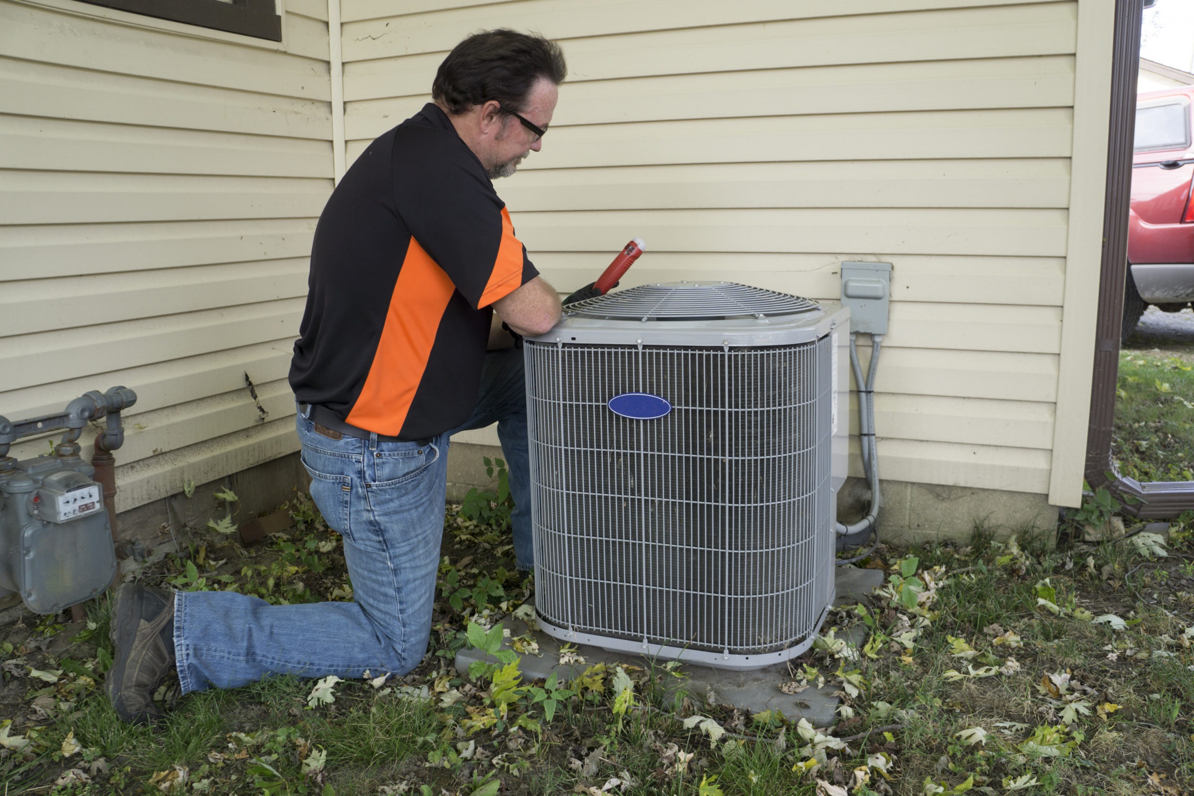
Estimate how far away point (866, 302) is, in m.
3.072
